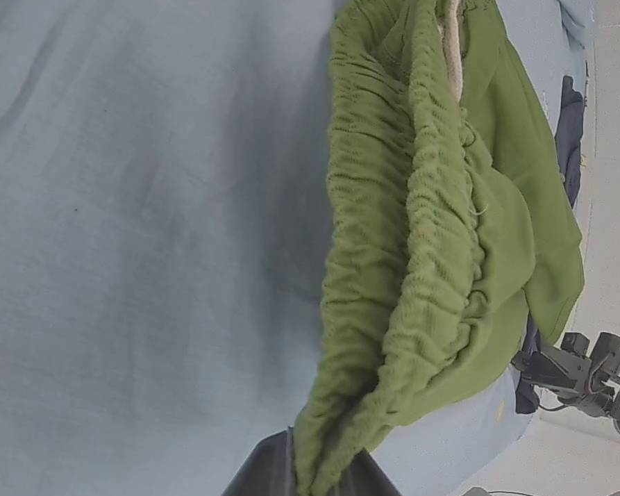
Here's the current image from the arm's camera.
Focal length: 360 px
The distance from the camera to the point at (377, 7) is 12 cm.
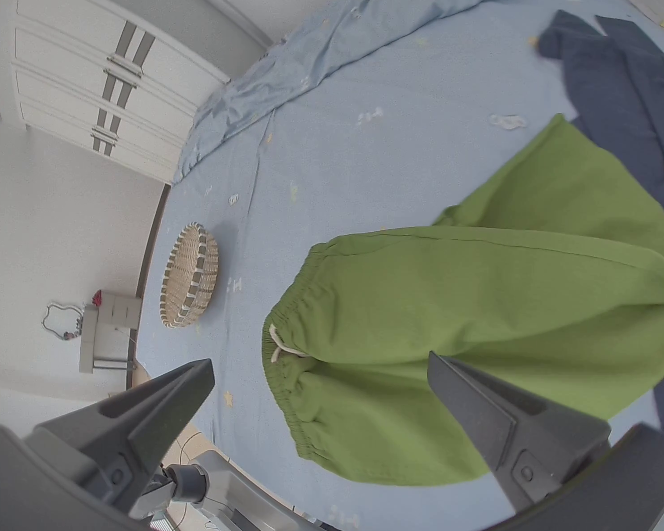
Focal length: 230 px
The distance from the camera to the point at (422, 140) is 30 cm.
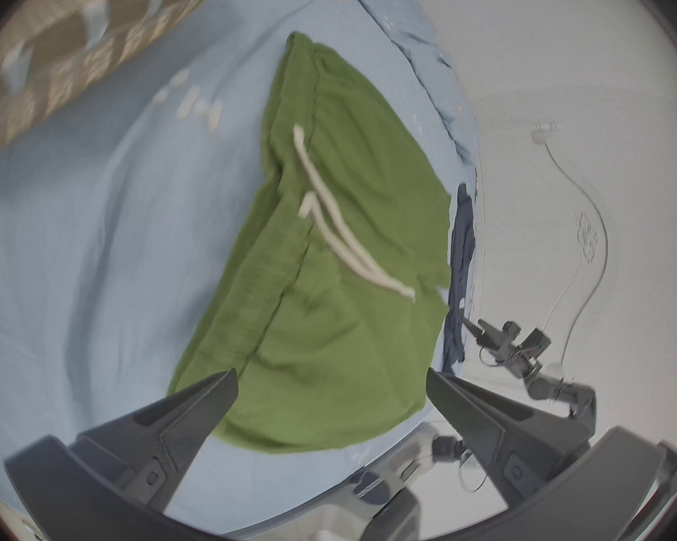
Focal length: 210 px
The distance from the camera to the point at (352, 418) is 17 cm.
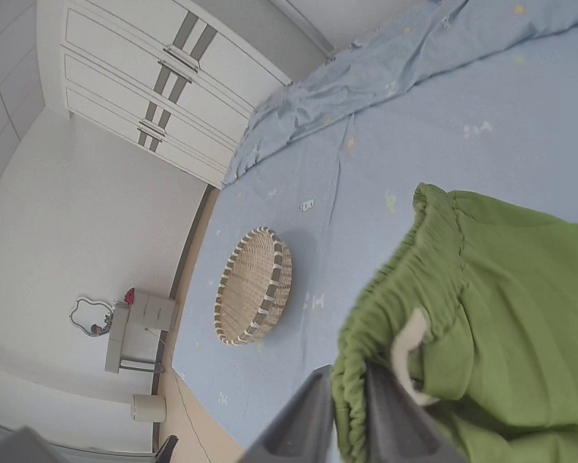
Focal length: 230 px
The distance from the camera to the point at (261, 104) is 127 cm.
